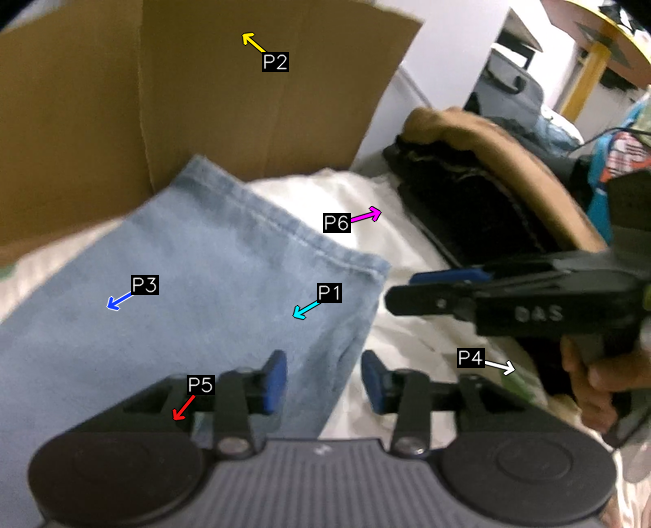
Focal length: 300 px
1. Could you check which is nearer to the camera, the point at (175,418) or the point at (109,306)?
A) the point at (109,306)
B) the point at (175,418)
B
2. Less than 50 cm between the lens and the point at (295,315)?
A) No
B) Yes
B
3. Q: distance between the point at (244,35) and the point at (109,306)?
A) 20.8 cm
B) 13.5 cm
A
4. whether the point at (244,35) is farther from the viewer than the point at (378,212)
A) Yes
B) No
B
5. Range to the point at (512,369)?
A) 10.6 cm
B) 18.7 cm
B
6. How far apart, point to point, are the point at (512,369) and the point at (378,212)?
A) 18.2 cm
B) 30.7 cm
A
